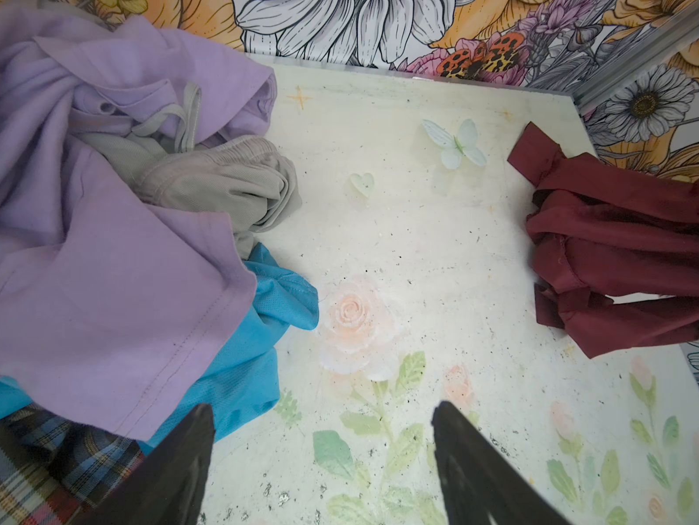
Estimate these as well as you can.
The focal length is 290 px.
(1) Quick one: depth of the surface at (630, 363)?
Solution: 18.9 inches
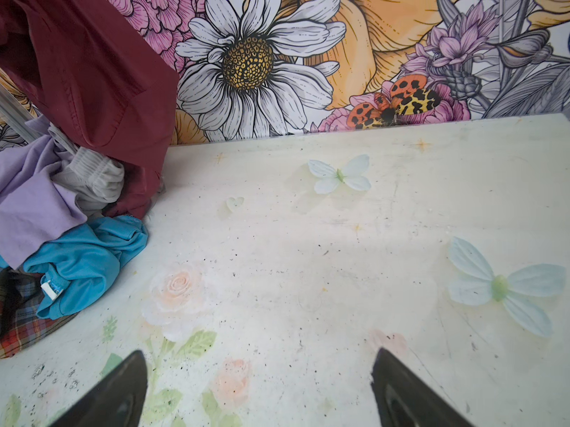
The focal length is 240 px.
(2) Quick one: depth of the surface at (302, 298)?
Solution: 12.0 inches
